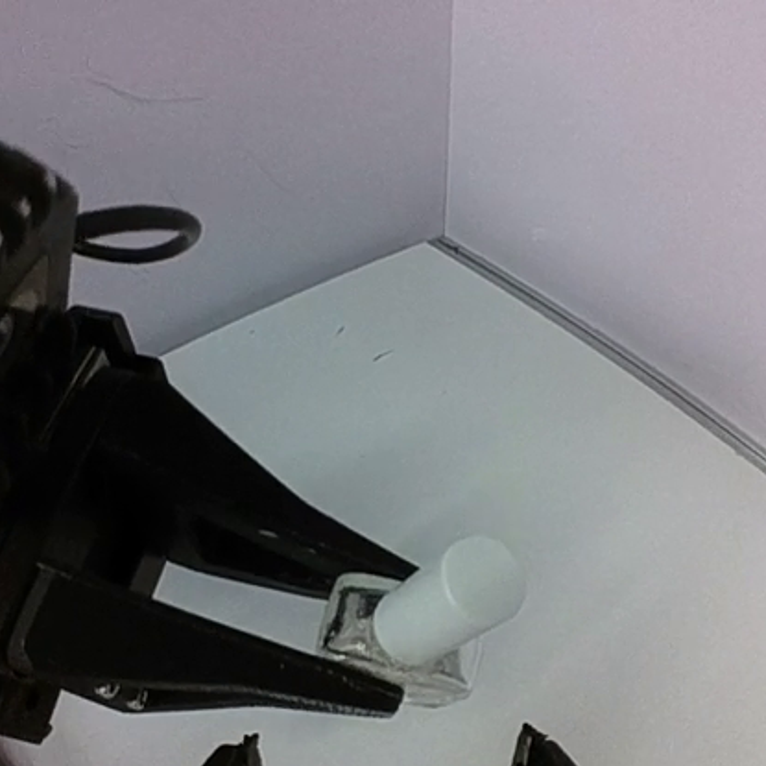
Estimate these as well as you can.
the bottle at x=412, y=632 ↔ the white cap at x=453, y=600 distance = 1.4 cm
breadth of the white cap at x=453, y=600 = 1.5 cm
